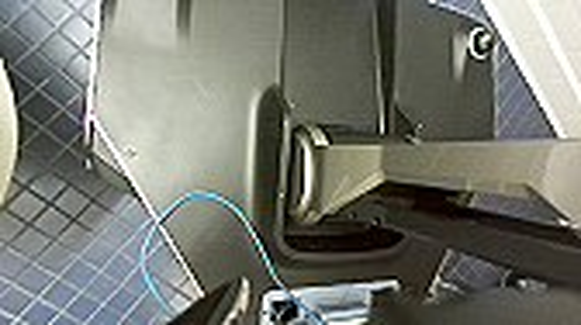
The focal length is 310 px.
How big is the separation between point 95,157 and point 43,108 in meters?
0.323

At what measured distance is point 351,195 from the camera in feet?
0.956

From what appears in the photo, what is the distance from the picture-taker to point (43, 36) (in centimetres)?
57.7

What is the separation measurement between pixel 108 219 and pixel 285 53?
504mm

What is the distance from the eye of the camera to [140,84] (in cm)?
36.7

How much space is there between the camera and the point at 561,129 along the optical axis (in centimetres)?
99.3

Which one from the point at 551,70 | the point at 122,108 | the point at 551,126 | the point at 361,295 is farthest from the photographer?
the point at 551,126

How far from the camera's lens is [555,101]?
0.939 meters

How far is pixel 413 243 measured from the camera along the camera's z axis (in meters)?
0.486

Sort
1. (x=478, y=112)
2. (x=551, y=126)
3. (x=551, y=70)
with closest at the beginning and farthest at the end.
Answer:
(x=478, y=112) → (x=551, y=70) → (x=551, y=126)

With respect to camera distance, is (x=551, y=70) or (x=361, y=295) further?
(x=551, y=70)

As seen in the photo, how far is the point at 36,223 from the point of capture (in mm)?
612

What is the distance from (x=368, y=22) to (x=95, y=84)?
0.425m

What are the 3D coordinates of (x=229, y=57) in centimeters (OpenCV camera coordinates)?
(-7.4, -15.0, 40.5)

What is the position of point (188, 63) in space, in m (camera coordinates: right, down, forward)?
(-0.123, -0.135, 0.387)

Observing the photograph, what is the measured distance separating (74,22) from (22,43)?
98mm

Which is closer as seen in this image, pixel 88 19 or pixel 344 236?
pixel 344 236

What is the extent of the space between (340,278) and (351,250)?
0.045m

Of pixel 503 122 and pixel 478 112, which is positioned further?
pixel 503 122

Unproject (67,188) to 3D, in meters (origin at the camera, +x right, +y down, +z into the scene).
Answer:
(-0.444, 0.035, 0.622)

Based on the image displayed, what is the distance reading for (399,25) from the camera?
0.488 meters

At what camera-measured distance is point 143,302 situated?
0.691 meters

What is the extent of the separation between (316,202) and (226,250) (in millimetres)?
141
